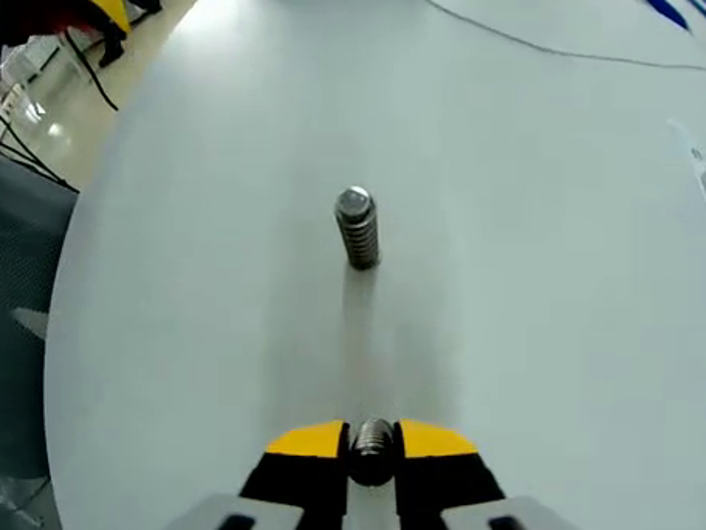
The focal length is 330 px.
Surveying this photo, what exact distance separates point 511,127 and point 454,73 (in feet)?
0.212

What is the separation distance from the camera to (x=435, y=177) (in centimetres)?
17.9

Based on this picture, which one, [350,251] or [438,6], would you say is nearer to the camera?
[350,251]

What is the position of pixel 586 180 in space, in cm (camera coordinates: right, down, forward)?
(15.3, -5.7, 17.0)

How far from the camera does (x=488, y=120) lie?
19.1cm

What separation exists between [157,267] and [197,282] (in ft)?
0.116

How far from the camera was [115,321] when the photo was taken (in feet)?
0.559

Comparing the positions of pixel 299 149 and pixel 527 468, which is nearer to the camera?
pixel 527 468

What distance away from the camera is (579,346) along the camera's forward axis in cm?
14.0

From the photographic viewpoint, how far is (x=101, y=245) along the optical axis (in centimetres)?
19.1

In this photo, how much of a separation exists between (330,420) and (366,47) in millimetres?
269

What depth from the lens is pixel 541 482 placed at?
119mm

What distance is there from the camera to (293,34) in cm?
24.6

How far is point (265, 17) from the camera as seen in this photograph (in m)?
0.267

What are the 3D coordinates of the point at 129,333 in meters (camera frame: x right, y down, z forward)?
(-0.141, 0.042, 0.167)

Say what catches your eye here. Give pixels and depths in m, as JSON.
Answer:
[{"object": "metal pin", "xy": [373, 453], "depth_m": 0.086}, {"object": "fitted spring", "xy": [356, 245], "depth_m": 0.136}]

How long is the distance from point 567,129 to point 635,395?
18.7 cm

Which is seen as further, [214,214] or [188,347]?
[214,214]
